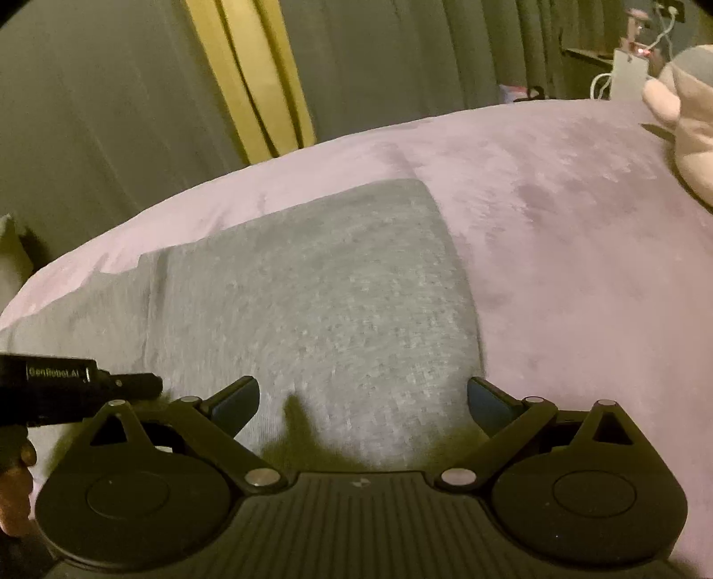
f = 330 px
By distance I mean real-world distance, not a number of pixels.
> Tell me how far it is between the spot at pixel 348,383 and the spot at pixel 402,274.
3.4 inches
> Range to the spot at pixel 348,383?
7.3 inches
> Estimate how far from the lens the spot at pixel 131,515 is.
1.5 inches
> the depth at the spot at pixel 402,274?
8.9 inches
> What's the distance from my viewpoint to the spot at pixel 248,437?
6.9 inches
